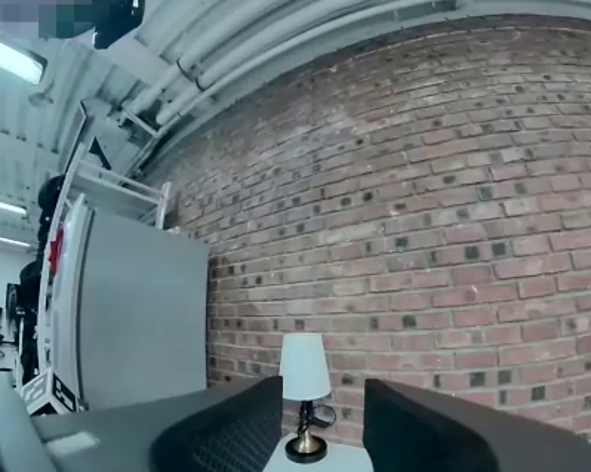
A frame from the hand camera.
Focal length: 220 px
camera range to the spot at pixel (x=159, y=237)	78.4 centimetres
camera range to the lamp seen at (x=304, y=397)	48.3 centimetres
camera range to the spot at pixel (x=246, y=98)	133.4 centimetres
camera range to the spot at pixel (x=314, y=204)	82.0 centimetres
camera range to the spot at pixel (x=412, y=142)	68.4 centimetres
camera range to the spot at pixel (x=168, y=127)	151.5 centimetres
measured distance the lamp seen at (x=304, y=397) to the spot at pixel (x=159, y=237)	72.9 centimetres
